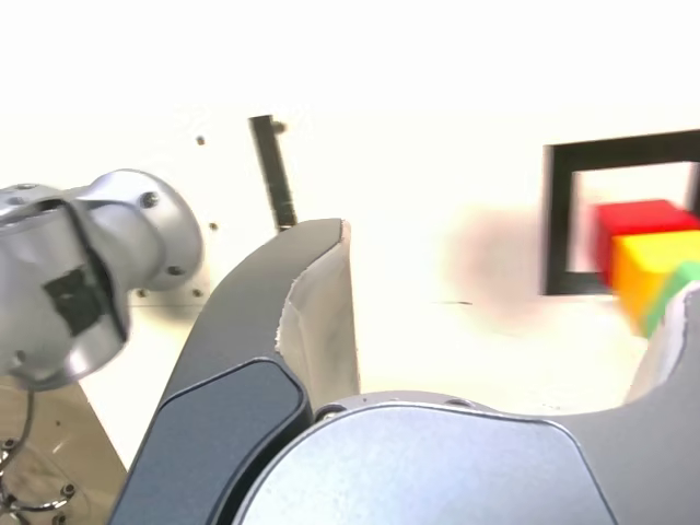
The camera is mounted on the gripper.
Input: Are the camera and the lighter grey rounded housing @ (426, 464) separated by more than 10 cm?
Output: no
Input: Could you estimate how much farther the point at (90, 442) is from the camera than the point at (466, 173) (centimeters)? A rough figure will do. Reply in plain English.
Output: I'd say 155 cm.
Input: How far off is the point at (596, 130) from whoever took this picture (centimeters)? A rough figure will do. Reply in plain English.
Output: Close to 25 cm.
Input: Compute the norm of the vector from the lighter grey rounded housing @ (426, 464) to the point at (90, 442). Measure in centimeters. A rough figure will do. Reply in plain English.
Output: Around 223 cm.
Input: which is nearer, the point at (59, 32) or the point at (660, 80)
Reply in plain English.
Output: That would be the point at (660, 80).
